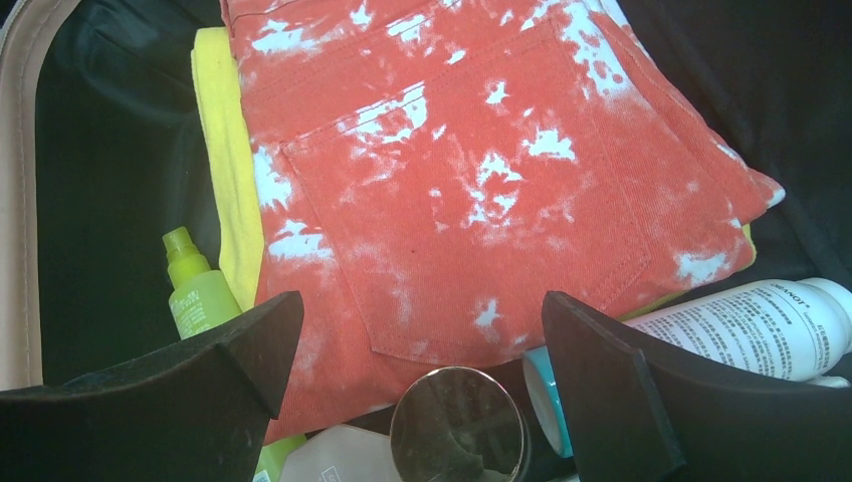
**I want to know the distance between the gripper fingertips and the red garment @ 492,168. (in cm) Tell me briefly.**
I'd put it at 9.2 cm.

**For alignment with the white bottle @ 771,326, would you move the gripper left or right? Tell me briefly.**
Right, no doubt.

**Camera distance of the white bottle @ 771,326? (in cm) Tell me briefly.**
About 17.0 cm.

